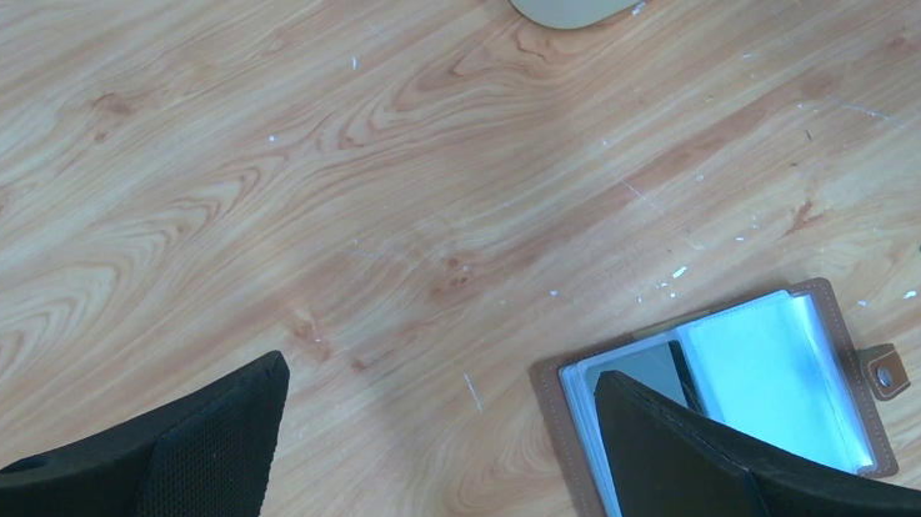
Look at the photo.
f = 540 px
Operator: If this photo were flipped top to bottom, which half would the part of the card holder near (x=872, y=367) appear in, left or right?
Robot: right
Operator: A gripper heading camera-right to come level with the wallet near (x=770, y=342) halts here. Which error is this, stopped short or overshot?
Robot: stopped short
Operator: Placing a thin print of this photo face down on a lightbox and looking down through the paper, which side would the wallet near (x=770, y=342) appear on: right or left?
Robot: left
